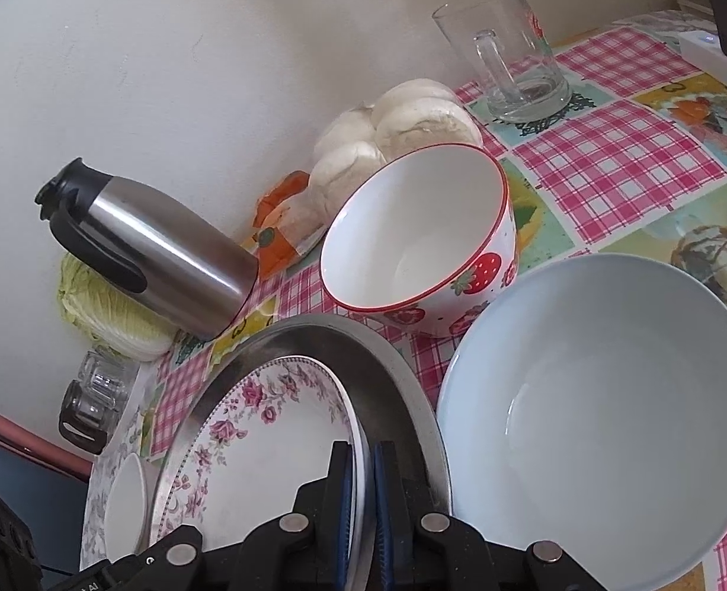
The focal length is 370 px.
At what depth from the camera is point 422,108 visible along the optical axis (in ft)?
0.78

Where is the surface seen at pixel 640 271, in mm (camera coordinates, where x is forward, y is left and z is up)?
(102, -98, 13)

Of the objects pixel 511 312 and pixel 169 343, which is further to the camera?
pixel 169 343

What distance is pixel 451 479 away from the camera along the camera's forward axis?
0.340 ft

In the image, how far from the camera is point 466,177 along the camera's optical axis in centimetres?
19.6

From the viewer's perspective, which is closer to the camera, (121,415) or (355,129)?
(355,129)

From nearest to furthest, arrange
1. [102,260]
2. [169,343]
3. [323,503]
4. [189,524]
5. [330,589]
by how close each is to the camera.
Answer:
1. [330,589]
2. [323,503]
3. [189,524]
4. [102,260]
5. [169,343]

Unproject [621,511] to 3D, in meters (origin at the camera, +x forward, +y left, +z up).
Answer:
(0.086, -0.092, -0.070)

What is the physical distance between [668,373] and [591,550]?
0.07m

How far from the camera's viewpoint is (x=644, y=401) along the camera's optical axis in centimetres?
10.0

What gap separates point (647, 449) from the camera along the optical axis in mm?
92

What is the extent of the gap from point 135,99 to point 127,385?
17.70 inches

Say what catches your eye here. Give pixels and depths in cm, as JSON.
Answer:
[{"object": "pale bowl", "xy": [605, 412], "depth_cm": 10.9}, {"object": "strawberry bowl", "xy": [422, 240], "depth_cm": 24.2}]

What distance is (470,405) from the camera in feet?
0.40

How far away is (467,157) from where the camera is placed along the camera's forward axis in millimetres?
186

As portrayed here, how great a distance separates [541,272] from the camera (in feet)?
0.41

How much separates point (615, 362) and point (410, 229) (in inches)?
6.19

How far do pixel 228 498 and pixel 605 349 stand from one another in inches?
8.69
